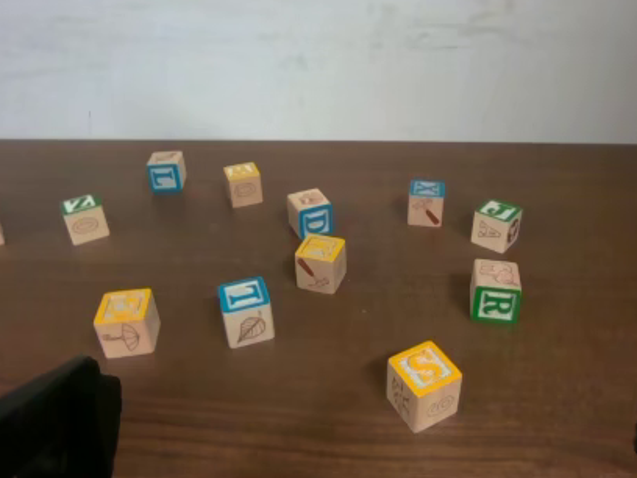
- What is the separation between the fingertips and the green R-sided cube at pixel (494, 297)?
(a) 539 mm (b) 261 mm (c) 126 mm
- b
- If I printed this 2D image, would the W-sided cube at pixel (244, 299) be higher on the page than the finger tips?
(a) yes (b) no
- a
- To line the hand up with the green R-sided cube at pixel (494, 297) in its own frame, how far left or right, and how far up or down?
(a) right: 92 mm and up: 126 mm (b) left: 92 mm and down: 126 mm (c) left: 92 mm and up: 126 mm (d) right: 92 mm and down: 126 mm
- d
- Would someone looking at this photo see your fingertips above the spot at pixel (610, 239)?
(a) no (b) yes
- a
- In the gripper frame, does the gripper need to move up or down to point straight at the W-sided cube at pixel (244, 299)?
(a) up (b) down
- b
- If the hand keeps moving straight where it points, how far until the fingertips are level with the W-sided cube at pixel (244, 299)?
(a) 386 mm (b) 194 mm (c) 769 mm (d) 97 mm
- b
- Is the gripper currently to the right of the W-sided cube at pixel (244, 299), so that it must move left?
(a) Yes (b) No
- a
